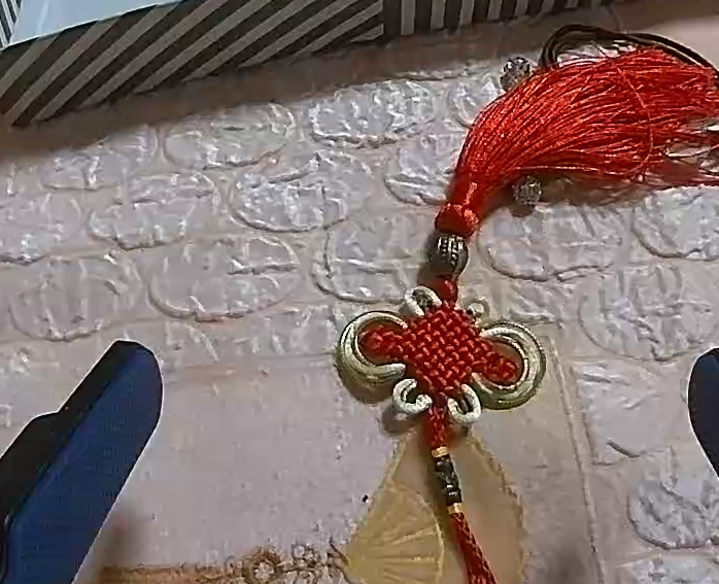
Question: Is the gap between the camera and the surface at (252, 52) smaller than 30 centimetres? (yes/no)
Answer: Yes

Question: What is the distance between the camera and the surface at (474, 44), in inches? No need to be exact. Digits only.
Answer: 8

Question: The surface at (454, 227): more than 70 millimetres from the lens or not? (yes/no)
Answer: Yes

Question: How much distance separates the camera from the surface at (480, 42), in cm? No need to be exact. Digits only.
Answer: 21

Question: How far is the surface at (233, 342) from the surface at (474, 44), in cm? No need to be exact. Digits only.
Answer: 13

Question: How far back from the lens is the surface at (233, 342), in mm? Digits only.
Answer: 169

